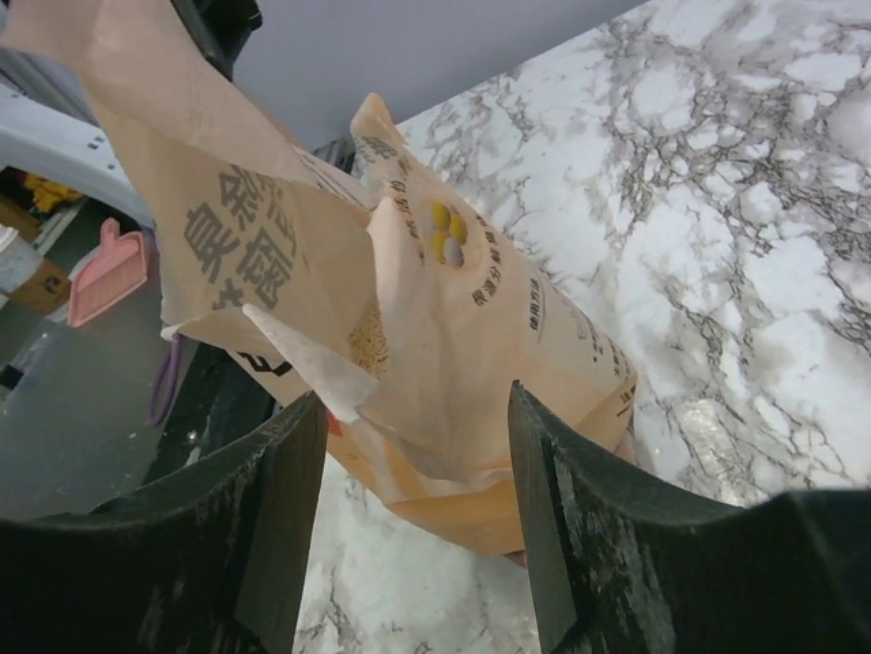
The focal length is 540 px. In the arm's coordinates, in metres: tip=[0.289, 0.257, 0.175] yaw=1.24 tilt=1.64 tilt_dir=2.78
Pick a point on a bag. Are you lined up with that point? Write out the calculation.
Bag: at (385, 300)
Where the gripper would land if lowered vertically: (569, 584)
Error right in the image: about 0.009 m, ignoring height (the point only appears left of the landing spot because of the viewpoint)
Error up in the image: about 0.002 m
Image right, in the arm's axes = (cos(yaw), sin(yaw)) = (cos(1.24), sin(1.24)) = (0.325, 0.946)
Image up, in the arm's axes = (-sin(yaw), cos(yaw)) = (-0.946, 0.325)
Move = error right * image right + error up * image up = 0.009 * (0.325, 0.946) + 0.002 * (-0.946, 0.325) = (0.001, 0.009) m
Goal = tip + move = (0.289, 0.257) + (0.001, 0.009) = (0.290, 0.266) m
Length of the move = sqrt(0.001^2 + 0.009^2) = 0.009 m
Lined up (within 0.02 m)? 0.009 < 0.02, so yes
